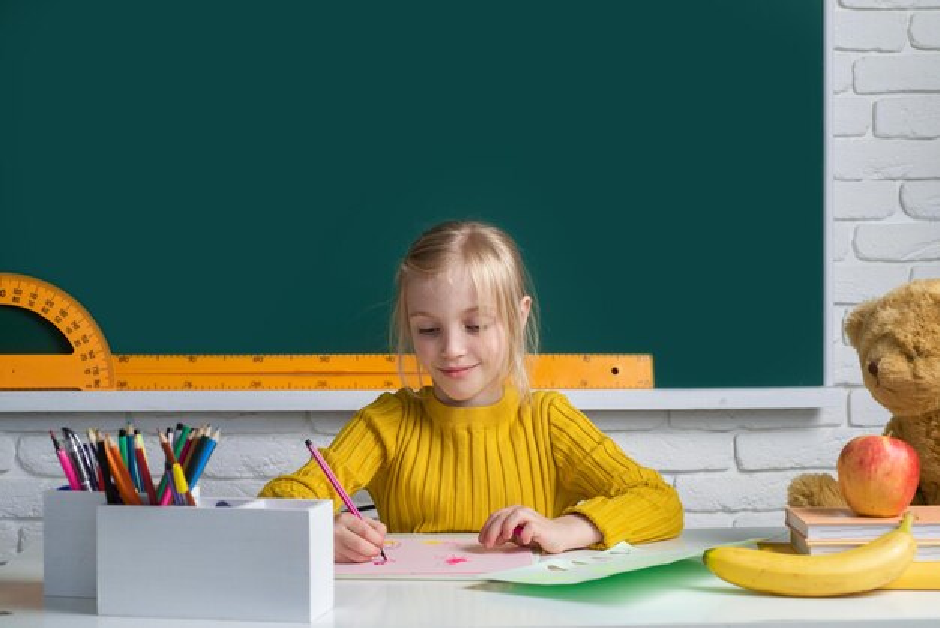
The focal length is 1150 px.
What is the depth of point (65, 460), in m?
1.06
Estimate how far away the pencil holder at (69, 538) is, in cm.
105.0
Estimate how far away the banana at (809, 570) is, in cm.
100.3
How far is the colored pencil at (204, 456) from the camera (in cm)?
98.7
